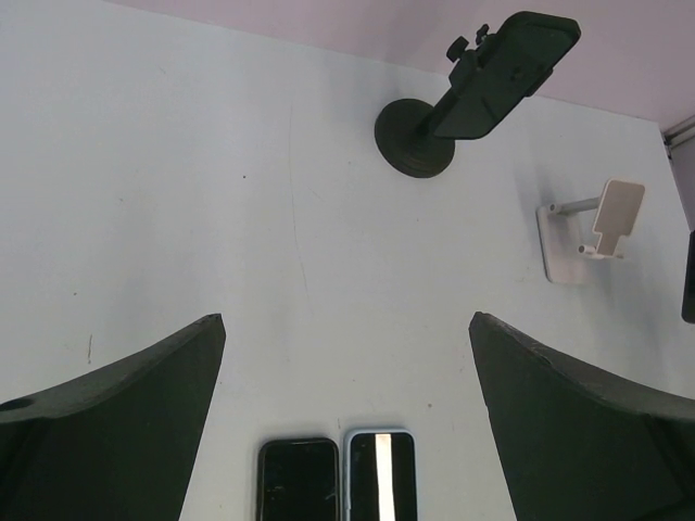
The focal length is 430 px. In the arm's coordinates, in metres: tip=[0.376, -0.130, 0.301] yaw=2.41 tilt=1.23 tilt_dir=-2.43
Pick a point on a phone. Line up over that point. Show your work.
Phone: at (298, 469)
Going straight down, the gripper lands at: (253, 374)
Error right in the picture: about 0.045 m
Error up in the picture: about -0.085 m
Picture right, in the arm's axes = (cos(yaw), sin(yaw)) = (cos(2.41), sin(2.41)) = (-0.744, 0.668)
Picture up, in the arm's axes = (-sin(yaw), cos(yaw)) = (-0.668, -0.744)
Move = error right * picture right + error up * picture up = 0.045 * (-0.744, 0.668) + (-0.085) * (-0.668, -0.744) = (0.023, 0.093) m
Goal = tip + move = (0.376, -0.130) + (0.023, 0.093) = (0.399, -0.037) m
Distance to move = sqrt(0.023^2 + 0.093^2) = 0.096 m
Lined up before the move (within 0.02 m)? 0.096 >= 0.02, so no
